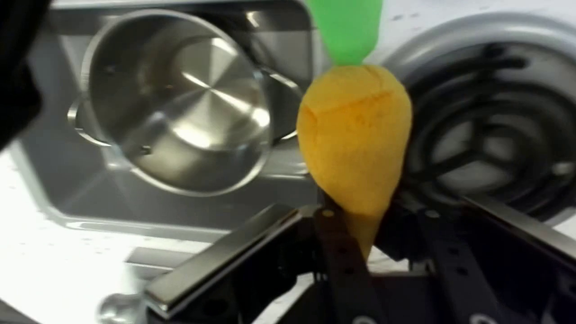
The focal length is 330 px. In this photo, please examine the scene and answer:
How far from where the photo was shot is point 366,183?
0.435ft

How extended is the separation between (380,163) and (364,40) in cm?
5.1

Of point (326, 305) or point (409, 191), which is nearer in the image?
point (326, 305)

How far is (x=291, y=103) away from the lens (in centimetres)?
20.9

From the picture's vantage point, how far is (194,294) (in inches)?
3.31

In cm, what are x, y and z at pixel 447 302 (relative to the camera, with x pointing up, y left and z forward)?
(-3.5, -4.0, 8.2)

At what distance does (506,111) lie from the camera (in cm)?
15.8

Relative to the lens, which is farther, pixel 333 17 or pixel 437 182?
pixel 437 182

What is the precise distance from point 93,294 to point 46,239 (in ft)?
0.23

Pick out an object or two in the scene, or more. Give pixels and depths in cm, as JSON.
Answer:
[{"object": "pot", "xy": [180, 103], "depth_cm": 25.6}, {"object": "carrot plush", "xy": [356, 131], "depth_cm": 12.5}]

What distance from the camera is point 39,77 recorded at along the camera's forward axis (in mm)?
256

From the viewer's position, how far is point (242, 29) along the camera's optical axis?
0.658ft

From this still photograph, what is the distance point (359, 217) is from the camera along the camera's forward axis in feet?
0.42

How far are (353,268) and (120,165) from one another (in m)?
0.29

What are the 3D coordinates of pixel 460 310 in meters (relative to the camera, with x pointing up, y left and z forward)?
(-0.034, -0.040, 0.077)

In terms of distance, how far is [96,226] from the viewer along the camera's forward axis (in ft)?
0.89

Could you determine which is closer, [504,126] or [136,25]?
[504,126]
